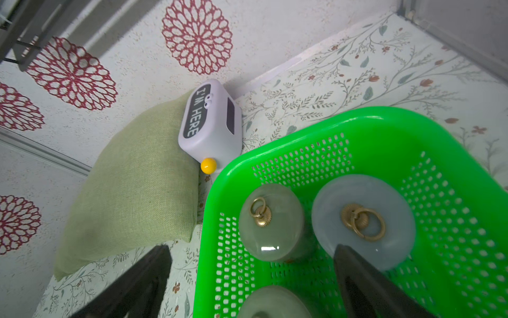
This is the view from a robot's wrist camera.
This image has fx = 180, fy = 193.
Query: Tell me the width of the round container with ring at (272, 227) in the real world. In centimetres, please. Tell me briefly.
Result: Somewhere near 7.8 cm.
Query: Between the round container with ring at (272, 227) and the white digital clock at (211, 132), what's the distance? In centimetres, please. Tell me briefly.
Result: They're about 20.0 cm apart.
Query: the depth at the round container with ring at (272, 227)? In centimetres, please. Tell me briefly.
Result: Depth: 19.6 cm.
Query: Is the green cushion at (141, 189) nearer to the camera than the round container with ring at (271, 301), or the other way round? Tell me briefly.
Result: The round container with ring sits closer.
